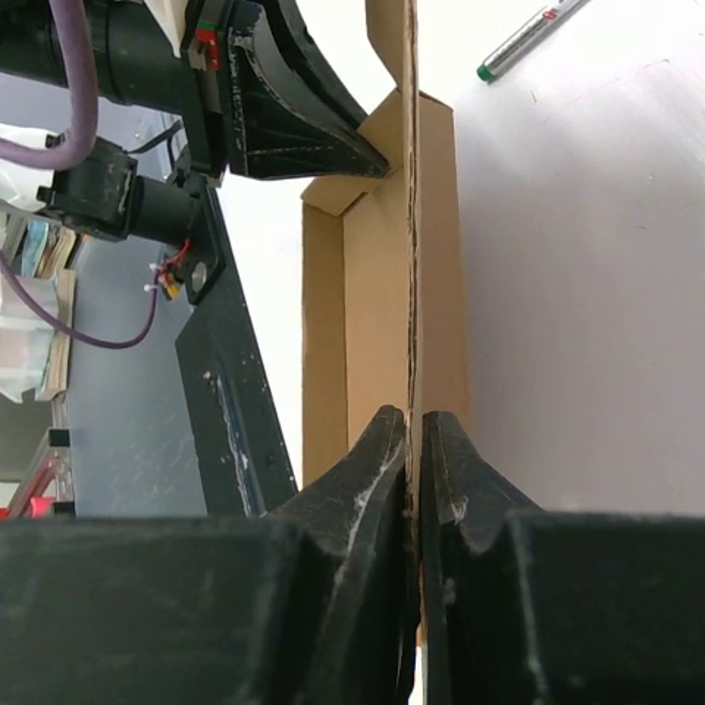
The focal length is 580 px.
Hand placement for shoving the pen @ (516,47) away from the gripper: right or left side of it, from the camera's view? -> Left.
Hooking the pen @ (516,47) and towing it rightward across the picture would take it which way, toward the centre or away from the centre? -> Away from the centre.
